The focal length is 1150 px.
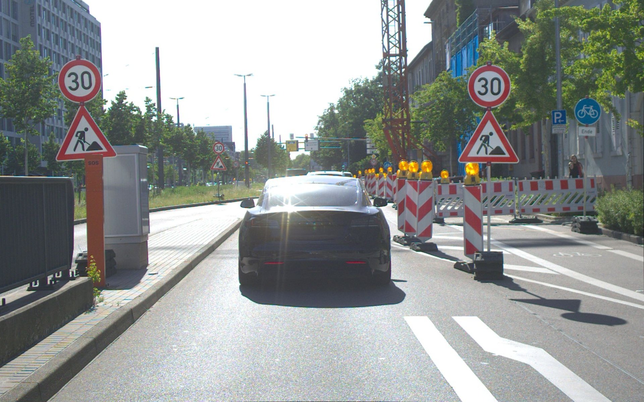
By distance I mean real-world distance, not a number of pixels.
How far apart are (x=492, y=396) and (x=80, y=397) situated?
9.28 feet

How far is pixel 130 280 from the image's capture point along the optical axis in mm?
15059

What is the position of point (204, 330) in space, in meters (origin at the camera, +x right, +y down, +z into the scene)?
(-1.11, 1.28, 11.05)

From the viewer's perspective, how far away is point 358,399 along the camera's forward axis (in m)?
7.85

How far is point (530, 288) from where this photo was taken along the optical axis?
15179mm

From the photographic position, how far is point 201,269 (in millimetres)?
17436

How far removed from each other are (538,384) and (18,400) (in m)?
3.74

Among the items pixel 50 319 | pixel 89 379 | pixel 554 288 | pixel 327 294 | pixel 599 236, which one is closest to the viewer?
pixel 89 379

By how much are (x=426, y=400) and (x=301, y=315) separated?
4.45 metres

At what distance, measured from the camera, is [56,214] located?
10.6 metres

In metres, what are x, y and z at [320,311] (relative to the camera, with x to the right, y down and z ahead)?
(0.00, 1.24, 12.44)

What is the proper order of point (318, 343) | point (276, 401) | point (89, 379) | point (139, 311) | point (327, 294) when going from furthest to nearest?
point (327, 294) > point (139, 311) > point (318, 343) > point (89, 379) > point (276, 401)

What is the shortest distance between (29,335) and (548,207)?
2303 cm

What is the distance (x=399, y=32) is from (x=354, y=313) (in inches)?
2024

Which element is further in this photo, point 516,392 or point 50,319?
point 50,319

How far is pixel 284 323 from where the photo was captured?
11.6 metres

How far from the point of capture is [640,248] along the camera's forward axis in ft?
68.6

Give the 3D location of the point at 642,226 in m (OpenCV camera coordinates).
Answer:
(6.51, 0.60, 23.21)

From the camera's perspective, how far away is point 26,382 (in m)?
7.52

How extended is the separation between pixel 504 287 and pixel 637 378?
631cm

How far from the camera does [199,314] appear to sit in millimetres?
12252

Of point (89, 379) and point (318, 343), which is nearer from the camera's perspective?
point (89, 379)

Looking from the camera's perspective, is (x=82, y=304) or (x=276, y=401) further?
(x=82, y=304)
